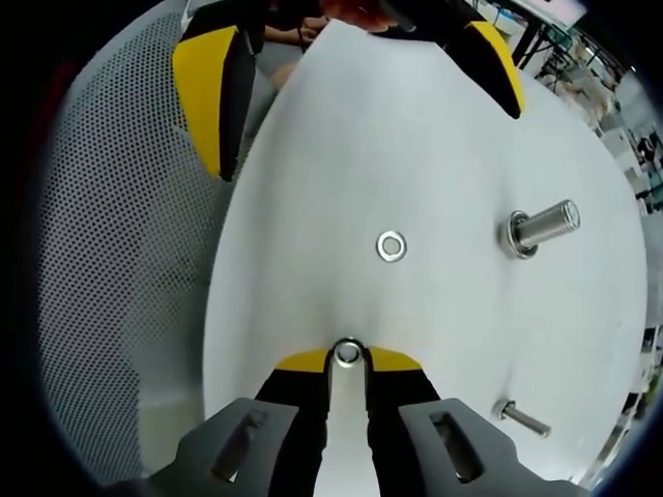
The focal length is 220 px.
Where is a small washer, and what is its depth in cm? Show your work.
Pixel: (392, 247)
Edge pixels: (384, 232), (398, 260)
Apparent span = sqrt((398 - 384)^2 + (260 - 232)^2) = 31 px
Physical span: about 2.0 cm
Depth = focal length * physical span / apparent span = 220 * 2.0 / 31 = 14.2 cm
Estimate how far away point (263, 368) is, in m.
0.122
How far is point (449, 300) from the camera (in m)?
0.128
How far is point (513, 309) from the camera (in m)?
0.125
